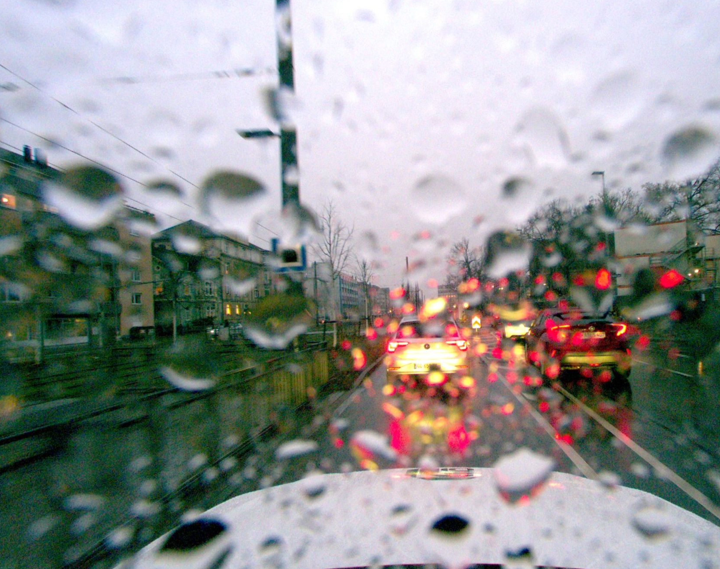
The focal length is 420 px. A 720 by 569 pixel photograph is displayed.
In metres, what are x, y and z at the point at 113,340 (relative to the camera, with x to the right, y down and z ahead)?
(-22.51, 5.36, 44.18)

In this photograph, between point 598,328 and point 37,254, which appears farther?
point 37,254

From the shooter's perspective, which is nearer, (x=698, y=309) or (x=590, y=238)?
(x=590, y=238)

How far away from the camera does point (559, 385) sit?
7552 mm

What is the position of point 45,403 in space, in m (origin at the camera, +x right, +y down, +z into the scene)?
(-5.77, 2.26, 9.01)

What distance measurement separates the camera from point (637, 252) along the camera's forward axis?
36.0 m

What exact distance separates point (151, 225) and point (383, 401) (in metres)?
58.1

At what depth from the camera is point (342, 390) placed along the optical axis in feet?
27.2

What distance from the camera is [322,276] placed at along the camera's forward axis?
24.7ft

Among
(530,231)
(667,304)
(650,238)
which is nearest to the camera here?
(667,304)

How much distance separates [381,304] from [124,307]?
53347 millimetres

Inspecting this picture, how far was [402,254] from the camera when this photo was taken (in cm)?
774

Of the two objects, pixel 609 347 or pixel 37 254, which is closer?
pixel 609 347

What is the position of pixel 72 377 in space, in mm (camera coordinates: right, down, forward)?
(-8737, 2933, 14842)

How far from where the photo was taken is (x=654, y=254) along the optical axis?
3513 centimetres

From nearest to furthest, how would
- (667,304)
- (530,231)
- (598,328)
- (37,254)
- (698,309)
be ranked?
(598,328) < (698,309) < (667,304) < (37,254) < (530,231)

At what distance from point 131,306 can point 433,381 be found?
180 ft

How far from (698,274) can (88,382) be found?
1861 inches

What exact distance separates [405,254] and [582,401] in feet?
14.3

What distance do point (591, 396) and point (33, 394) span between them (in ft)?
40.1

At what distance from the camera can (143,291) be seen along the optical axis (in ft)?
188

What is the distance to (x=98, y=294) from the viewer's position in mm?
50580

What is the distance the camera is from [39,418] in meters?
7.34
